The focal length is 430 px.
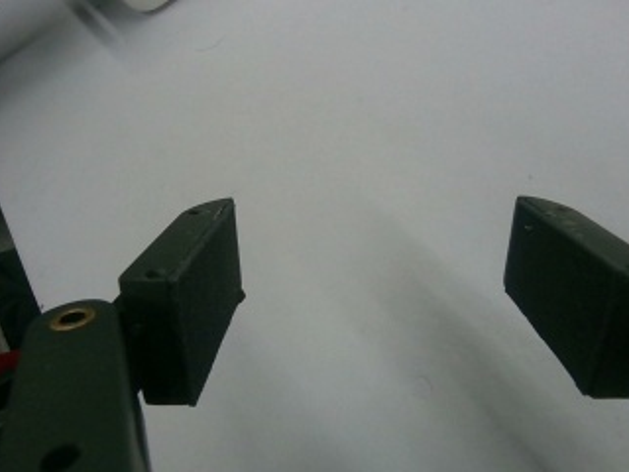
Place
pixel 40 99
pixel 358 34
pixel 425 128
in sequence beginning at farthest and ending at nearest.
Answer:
pixel 40 99 → pixel 358 34 → pixel 425 128

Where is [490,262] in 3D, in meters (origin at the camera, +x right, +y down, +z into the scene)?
(0.063, 0.009, 0.149)

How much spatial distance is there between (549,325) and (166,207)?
0.187m

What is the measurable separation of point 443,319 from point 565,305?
6.6 centimetres

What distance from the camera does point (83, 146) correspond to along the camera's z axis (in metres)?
0.277

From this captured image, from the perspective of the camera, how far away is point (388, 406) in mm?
136

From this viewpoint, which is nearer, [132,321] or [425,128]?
[132,321]

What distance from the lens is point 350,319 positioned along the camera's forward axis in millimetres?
156

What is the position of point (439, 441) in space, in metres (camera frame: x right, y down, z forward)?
(0.038, 0.062, 0.126)

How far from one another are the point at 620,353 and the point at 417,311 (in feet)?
0.267

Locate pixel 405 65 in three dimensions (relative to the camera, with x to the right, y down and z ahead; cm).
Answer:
(4.7, -8.8, 21.7)

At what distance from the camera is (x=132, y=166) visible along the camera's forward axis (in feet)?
0.820

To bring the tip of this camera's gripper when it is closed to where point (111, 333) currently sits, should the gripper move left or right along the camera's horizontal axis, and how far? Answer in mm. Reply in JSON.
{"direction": "left", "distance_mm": 48}

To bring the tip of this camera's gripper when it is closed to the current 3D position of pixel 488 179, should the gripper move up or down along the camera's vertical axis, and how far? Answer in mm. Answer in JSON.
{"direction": "up", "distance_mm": 29}

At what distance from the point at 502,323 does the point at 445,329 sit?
1.9cm

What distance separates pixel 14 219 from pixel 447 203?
248mm

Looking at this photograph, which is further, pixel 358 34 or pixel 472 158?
pixel 358 34

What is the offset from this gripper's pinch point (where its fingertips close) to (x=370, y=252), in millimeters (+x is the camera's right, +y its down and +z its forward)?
(6, 0, 56)

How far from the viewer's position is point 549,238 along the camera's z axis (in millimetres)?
84

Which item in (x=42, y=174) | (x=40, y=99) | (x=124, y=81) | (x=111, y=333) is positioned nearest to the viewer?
(x=111, y=333)

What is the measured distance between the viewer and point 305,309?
6.49 inches

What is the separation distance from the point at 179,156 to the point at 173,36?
0.408ft

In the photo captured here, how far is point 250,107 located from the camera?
9.49 inches

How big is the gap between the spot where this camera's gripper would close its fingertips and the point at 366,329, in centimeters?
4.9

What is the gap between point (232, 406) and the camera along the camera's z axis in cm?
15.5

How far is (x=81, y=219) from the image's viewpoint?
24.0 cm

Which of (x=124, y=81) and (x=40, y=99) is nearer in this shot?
(x=124, y=81)
